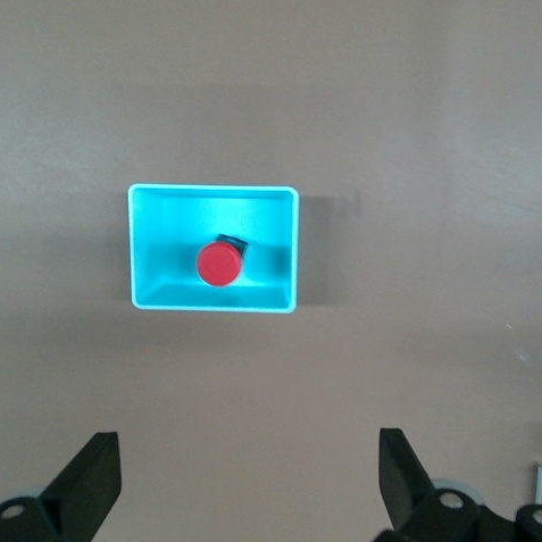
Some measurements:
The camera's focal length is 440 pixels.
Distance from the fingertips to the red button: 0.223 m.
